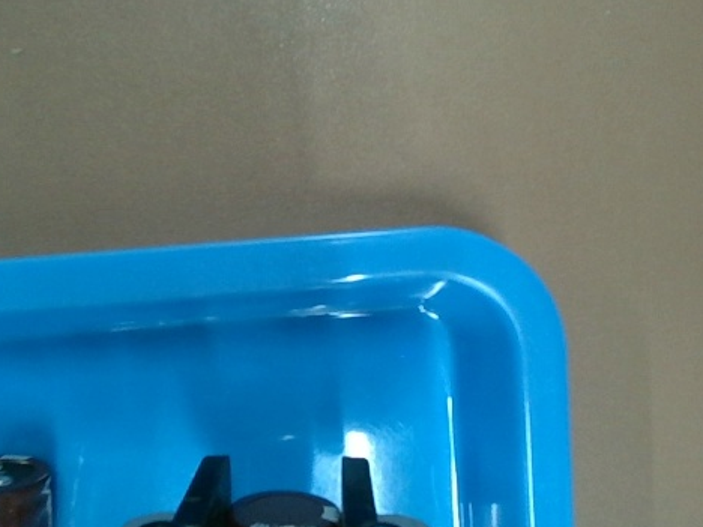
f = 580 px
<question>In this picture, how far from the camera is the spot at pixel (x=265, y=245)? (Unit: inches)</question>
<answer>5.9 inches</answer>
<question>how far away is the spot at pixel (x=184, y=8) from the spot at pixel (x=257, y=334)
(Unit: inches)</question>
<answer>4.0 inches</answer>
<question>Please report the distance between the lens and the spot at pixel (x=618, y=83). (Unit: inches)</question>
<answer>7.6 inches</answer>
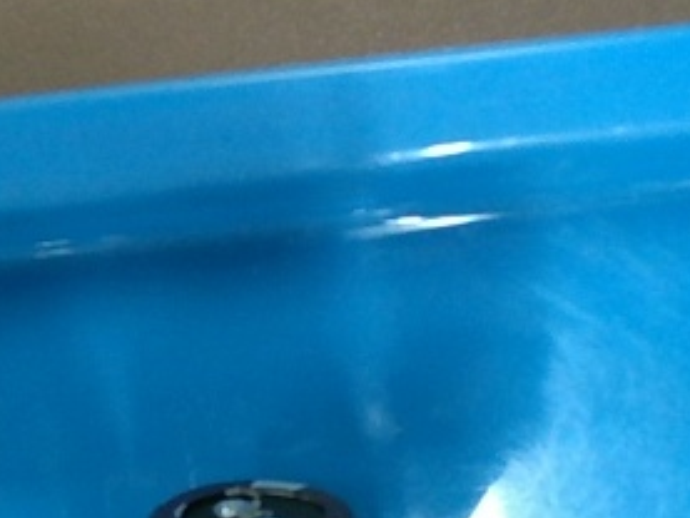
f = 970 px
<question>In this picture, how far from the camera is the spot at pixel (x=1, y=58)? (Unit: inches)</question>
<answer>5.9 inches</answer>
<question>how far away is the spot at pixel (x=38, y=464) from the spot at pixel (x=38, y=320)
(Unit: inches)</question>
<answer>1.0 inches</answer>
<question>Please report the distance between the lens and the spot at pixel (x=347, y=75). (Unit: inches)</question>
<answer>4.7 inches</answer>
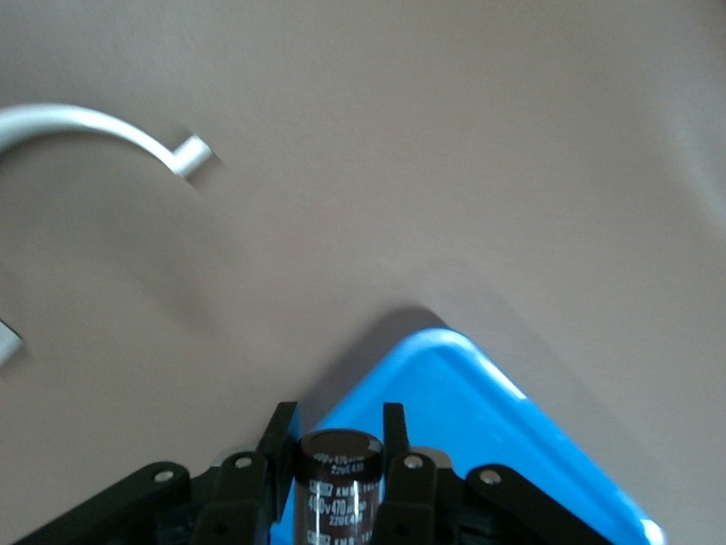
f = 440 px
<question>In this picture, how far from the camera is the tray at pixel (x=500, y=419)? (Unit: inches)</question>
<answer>14.2 inches</answer>
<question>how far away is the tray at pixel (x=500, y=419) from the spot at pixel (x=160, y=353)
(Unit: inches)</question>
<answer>10.5 inches</answer>
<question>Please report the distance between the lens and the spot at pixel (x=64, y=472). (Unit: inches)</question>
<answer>12.0 inches</answer>
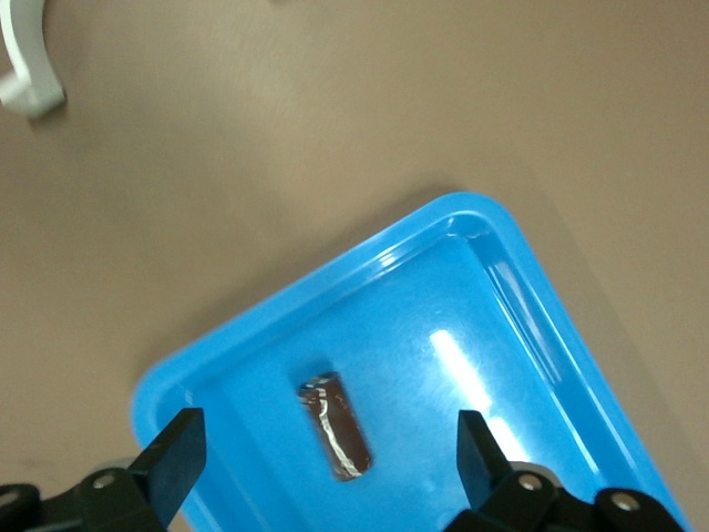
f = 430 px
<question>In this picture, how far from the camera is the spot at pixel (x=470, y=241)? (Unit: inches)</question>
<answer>11.2 inches</answer>
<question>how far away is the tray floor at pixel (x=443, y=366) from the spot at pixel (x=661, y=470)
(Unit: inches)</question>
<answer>6.9 inches</answer>
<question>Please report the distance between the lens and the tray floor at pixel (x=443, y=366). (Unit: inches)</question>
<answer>11.4 inches</answer>
